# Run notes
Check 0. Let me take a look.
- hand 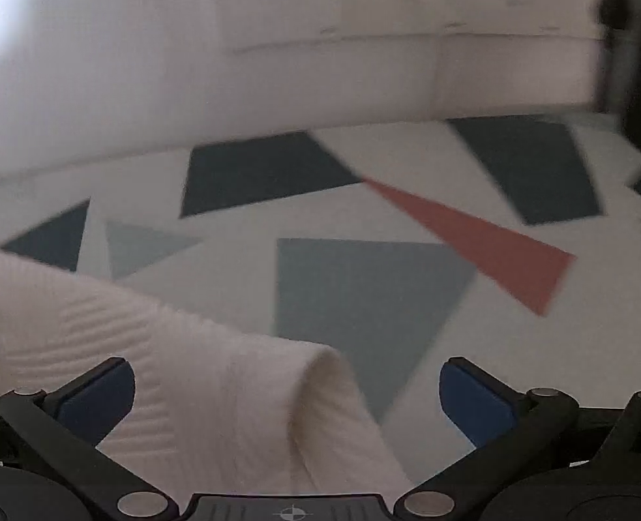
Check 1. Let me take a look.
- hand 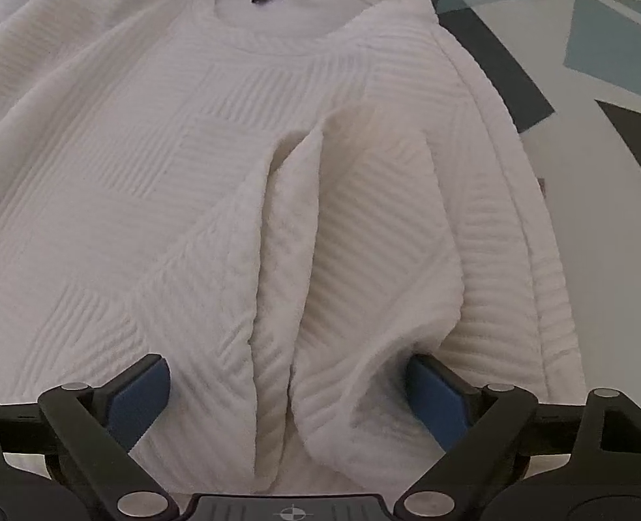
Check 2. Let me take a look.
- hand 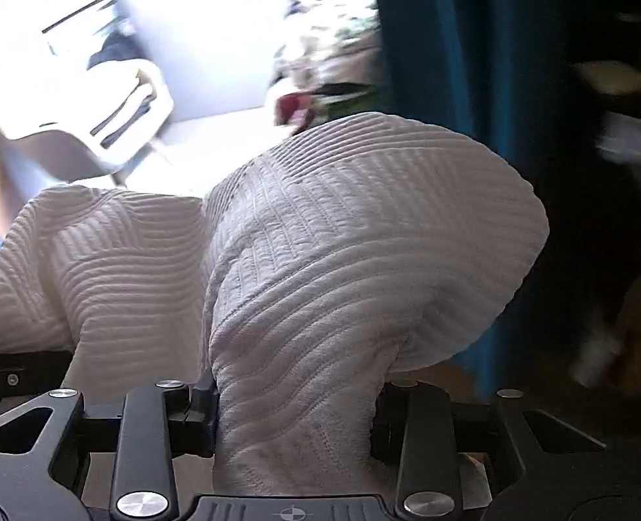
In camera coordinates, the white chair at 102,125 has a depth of 1527 mm.
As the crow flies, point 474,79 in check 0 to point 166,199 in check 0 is 235 mm.
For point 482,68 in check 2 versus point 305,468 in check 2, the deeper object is point 482,68 in check 2.
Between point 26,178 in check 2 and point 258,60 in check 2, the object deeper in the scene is point 258,60 in check 2.
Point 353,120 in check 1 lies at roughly 203 mm from the camera.
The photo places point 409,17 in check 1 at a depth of 245 mm.
